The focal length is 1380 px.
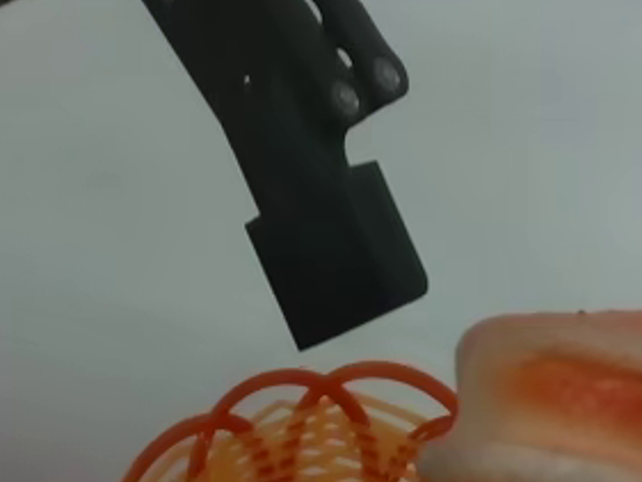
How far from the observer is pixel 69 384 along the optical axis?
31.3 centimetres

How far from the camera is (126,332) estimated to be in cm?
32.6

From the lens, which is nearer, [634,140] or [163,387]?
[163,387]

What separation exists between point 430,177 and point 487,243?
0.025 meters

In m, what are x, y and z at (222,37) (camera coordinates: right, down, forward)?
(-0.013, -0.027, 0.186)

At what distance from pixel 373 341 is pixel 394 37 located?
10.8cm

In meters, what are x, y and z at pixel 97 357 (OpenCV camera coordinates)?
(-0.052, 0.027, 0.319)

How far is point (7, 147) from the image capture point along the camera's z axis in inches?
13.59

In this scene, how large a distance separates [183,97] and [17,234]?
6.7cm

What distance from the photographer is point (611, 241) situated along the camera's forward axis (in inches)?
15.40

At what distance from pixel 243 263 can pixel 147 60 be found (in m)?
0.068

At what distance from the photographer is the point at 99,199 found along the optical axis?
34.5cm

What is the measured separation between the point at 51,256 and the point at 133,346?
1.19 inches

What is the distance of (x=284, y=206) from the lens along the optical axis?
190 mm

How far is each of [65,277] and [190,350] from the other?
0.035m

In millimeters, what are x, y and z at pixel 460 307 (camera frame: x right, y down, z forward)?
(36, 17, 361)

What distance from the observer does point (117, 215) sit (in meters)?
0.344

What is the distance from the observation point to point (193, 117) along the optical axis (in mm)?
370

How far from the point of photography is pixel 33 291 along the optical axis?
324mm
